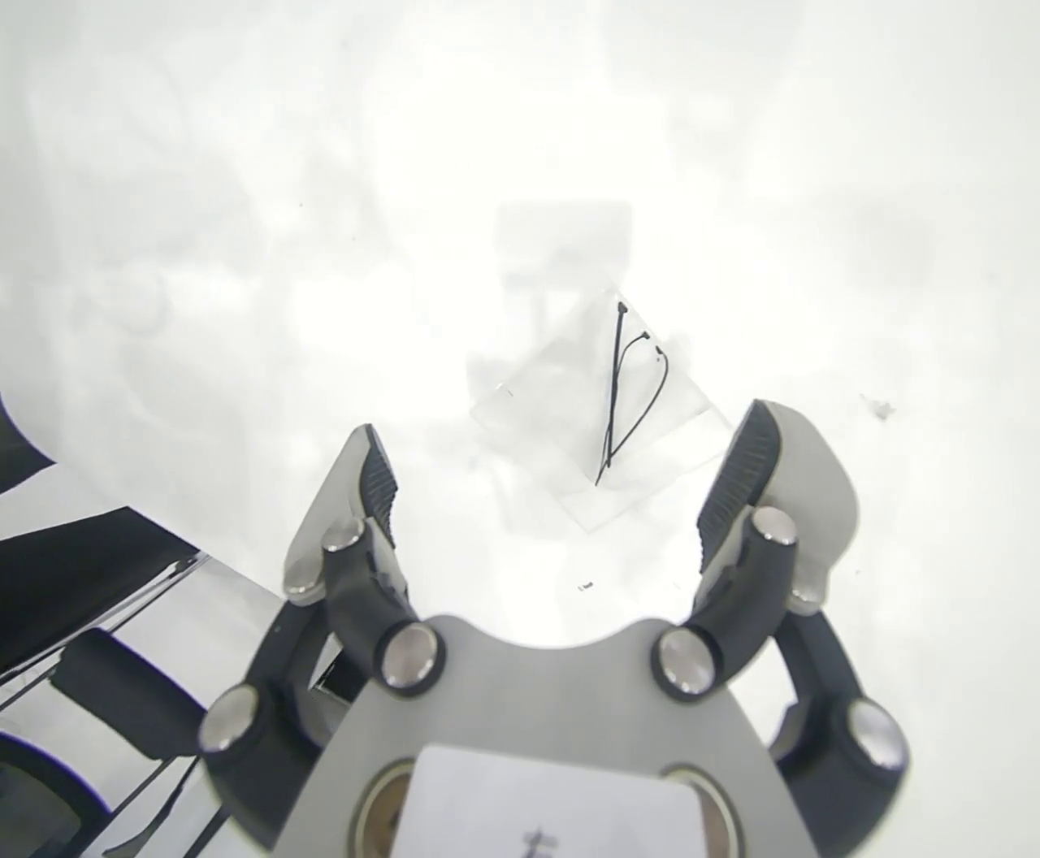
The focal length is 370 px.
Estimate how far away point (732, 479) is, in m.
0.089
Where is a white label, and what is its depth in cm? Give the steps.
Location: (471, 803)
Edges: (405, 801), (698, 801)
Size in the image = 698 - 405 = 293 px
True size ~ 3.6 cm
Depth = focal length * true size / size in the image = 370 * 3.6 / 293 = 4.5 cm
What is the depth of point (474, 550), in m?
0.269
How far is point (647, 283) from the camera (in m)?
0.184
